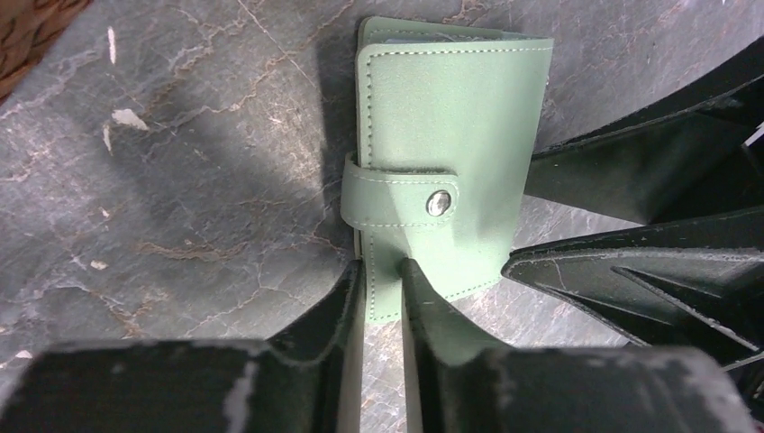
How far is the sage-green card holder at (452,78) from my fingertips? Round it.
0.07 m from the fingertips.
